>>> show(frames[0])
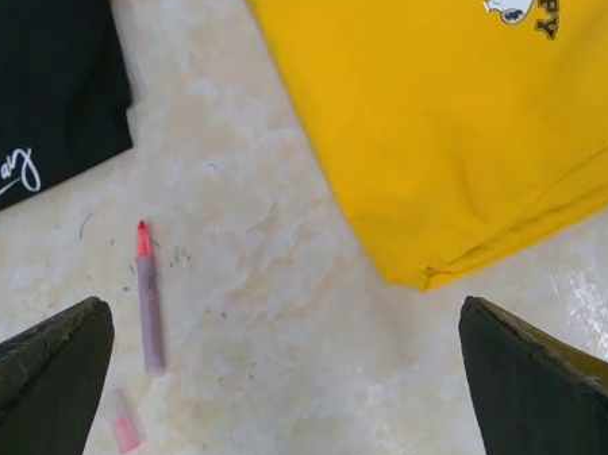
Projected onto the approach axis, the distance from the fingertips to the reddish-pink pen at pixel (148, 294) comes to 13.8 cm.
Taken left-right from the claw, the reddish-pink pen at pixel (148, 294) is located 9.7 cm to the left.
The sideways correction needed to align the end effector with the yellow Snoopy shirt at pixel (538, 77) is 13.7 cm to the right.
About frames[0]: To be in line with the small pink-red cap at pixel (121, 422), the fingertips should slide 11.4 cm to the left.
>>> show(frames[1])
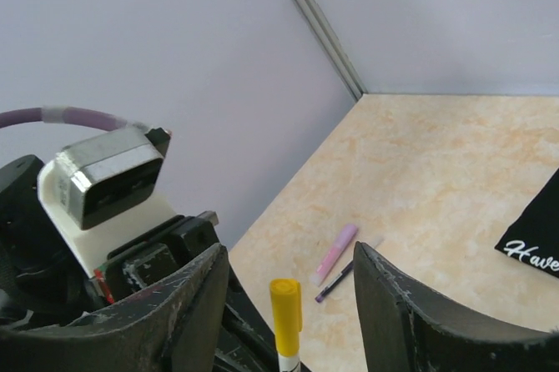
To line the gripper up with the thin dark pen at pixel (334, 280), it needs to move 5.8 cm to the right.
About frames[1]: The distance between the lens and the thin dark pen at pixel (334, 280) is 56.2 cm.
